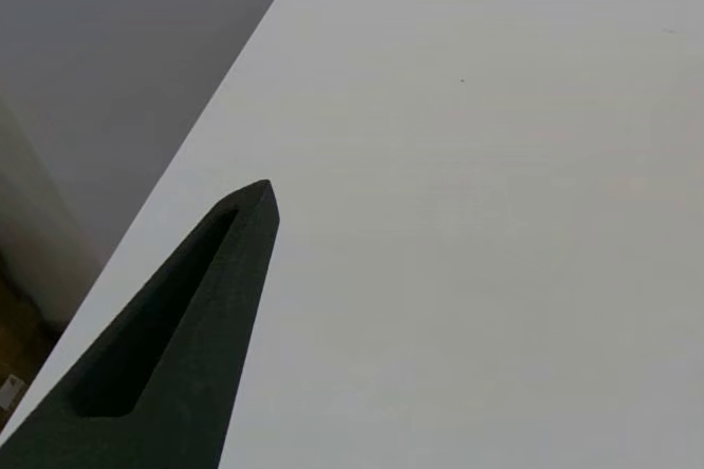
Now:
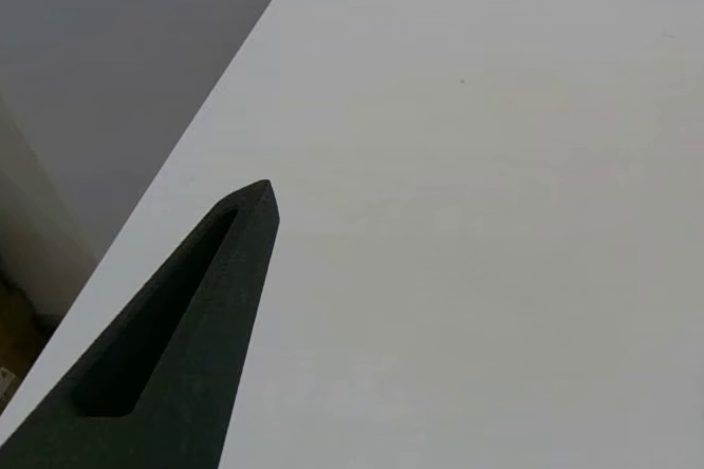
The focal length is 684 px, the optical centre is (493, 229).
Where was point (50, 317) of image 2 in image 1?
[56, 323]
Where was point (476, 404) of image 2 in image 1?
[481, 402]
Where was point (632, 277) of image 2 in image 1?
[636, 273]
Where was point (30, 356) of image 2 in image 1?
[37, 362]
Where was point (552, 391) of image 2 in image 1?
[557, 389]
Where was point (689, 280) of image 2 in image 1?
[693, 275]
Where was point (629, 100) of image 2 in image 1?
[630, 97]
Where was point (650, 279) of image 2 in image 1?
[654, 275]
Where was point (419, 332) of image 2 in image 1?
[423, 332]
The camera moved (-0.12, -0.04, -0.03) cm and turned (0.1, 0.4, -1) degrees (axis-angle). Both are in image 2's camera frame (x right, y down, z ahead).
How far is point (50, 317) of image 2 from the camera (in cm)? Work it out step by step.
Match in image 1: (56, 323)
Lens distortion: small
With the camera's turn undone = (56, 323) rotated by (-0.1, -0.4, 1) degrees = (48, 317)
Disparity in x = 48 − 50 = -2 px, too small to triangulate
Depth ≈ 121.6 cm
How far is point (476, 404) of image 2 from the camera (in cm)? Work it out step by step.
Match in image 1: (481, 402)
Lens distortion: small
With the camera's turn undone = (481, 402) rotated by (-0.1, -0.4, 1) degrees = (473, 403)
Disparity in x = 473 − 476 = -3 px, too small to triangulate
Depth ≈ 32.5 cm
